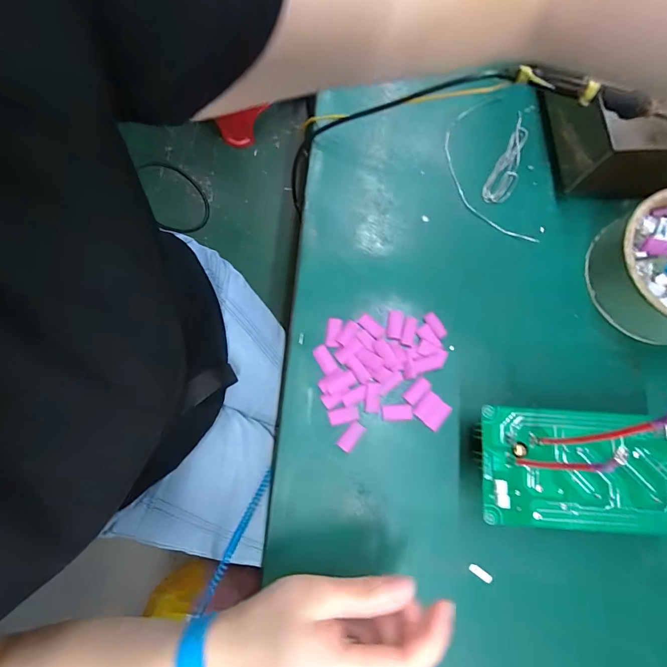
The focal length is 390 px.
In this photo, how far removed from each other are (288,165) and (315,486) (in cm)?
112.0

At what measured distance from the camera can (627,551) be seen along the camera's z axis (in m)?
0.308

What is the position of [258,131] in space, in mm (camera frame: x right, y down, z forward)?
(-237, -639, 1224)

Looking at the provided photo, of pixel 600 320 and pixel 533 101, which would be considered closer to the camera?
pixel 600 320

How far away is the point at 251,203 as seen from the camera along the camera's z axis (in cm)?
121.6

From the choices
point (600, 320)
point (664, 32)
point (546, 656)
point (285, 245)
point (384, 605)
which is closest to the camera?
point (664, 32)

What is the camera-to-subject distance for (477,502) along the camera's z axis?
12.39 inches

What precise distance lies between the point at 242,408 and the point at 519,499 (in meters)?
0.353

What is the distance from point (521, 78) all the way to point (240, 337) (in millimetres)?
391

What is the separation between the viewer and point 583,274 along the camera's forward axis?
0.357 meters

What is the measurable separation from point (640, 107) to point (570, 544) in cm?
37.2

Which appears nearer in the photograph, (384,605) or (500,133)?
(384,605)

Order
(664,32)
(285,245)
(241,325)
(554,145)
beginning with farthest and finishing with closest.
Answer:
(285,245) > (241,325) > (554,145) > (664,32)

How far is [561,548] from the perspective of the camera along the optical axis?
31.2 centimetres

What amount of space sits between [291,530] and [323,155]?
346mm

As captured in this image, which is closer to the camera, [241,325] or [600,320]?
[600,320]

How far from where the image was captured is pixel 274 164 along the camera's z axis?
4.004ft

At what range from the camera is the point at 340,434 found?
0.324 m

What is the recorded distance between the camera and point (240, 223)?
47.52 inches

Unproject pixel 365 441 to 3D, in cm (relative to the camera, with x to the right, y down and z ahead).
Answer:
(2.7, 9.1, 32.6)

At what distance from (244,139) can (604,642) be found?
135.3 cm

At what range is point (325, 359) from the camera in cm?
33.4

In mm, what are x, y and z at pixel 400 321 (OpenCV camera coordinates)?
(59, -10, 341)
